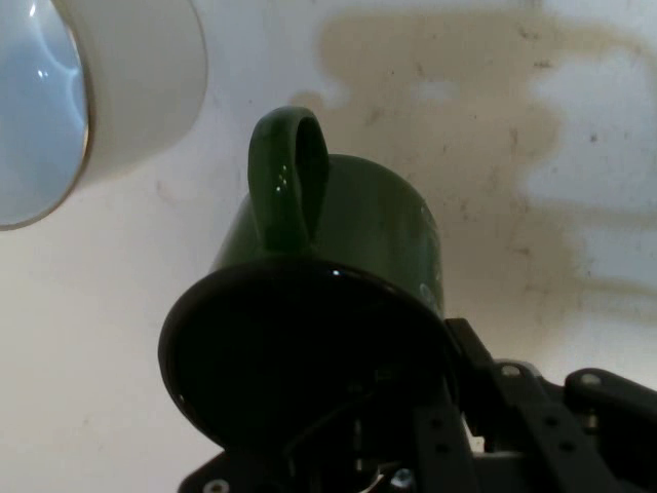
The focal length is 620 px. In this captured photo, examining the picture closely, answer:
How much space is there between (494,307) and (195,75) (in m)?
0.18

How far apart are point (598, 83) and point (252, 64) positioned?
0.494 feet

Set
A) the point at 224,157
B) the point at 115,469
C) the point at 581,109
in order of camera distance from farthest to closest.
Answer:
1. the point at 115,469
2. the point at 224,157
3. the point at 581,109

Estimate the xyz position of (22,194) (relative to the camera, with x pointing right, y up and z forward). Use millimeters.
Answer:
(-126, 21, 257)

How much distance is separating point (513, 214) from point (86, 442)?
31.8 centimetres

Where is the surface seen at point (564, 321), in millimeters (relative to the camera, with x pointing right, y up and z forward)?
(111, -36, 296)

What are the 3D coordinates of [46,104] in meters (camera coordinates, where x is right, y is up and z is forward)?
(-0.139, 0.070, 0.309)

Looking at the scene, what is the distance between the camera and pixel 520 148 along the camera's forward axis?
0.887 ft

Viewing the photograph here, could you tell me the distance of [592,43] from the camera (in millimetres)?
249

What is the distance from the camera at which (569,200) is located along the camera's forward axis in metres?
0.27

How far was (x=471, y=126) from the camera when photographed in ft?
0.89

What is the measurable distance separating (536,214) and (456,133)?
0.168ft

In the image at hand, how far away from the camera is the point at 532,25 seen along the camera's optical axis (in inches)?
9.91

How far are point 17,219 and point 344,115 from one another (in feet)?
0.47

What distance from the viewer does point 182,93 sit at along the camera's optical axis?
288 millimetres

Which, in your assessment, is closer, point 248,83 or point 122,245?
point 248,83

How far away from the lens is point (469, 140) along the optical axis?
0.28m

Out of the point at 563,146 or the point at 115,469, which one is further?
the point at 115,469

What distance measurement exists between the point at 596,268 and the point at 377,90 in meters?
0.13

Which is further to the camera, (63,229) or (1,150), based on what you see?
(63,229)

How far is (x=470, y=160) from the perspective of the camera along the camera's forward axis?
0.913 ft

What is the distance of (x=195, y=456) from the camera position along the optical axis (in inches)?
15.71

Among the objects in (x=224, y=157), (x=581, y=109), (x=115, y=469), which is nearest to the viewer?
(x=581, y=109)
